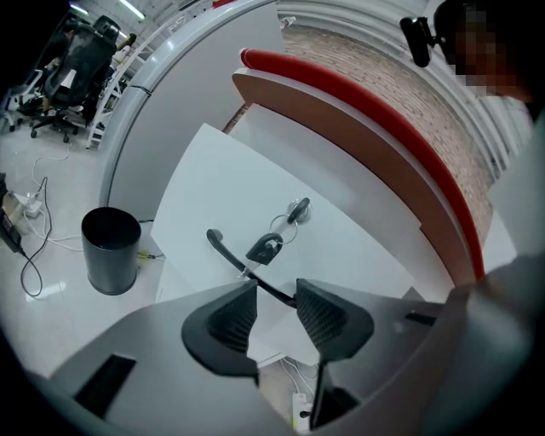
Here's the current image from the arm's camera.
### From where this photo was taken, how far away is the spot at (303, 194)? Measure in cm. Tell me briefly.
10.7 cm from the camera.

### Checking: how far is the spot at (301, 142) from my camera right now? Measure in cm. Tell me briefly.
I'd estimate 16.0 cm.

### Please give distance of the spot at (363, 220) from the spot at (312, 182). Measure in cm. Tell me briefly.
The distance is about 8.4 cm.

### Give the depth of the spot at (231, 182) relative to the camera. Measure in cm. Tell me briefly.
Roughly 11.3 cm from the viewpoint.

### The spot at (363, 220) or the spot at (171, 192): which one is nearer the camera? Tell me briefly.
The closer one is the spot at (171, 192).

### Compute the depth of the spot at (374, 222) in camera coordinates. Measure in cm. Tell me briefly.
It's roughly 14.7 cm from the lens.

